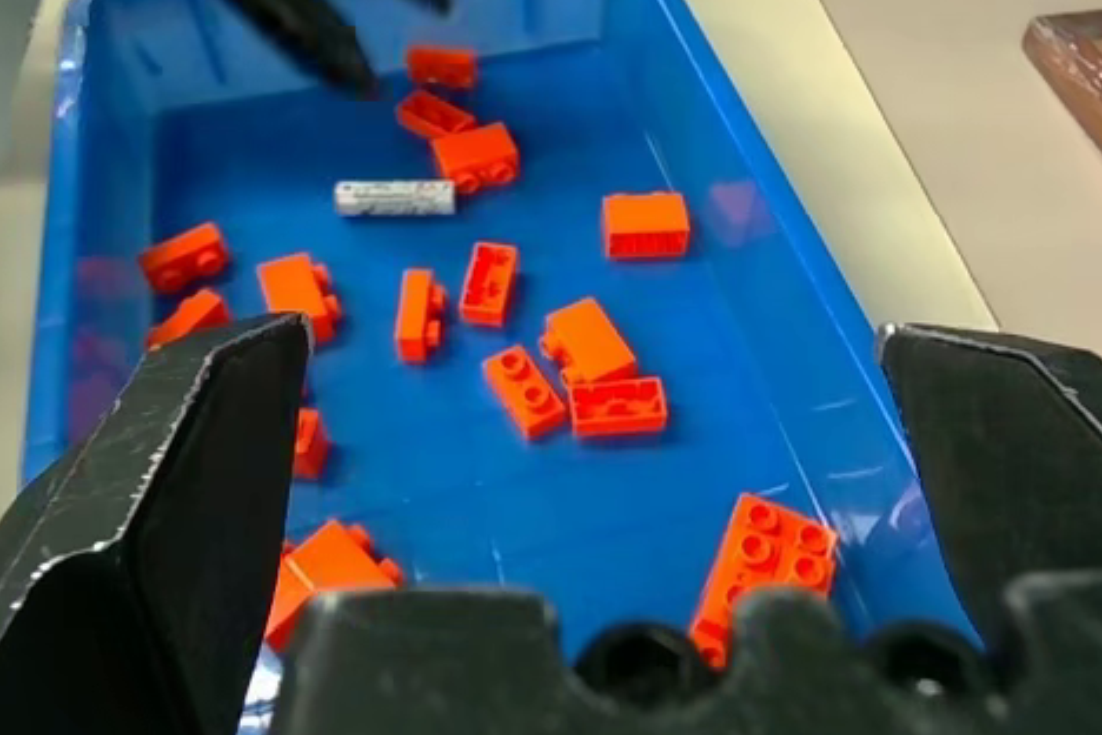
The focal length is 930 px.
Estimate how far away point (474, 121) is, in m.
0.39
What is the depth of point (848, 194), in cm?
36.8
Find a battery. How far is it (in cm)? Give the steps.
Pixel: (427, 196)
Endpoints: (335, 197), (453, 197)
Size in the image = 453 − 335 = 118 px
True size ≈ 4.4 cm
Distance = focal length × true size / size in the image = 930 × 4.4 / 118 = 34.7 cm
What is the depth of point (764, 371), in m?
0.30
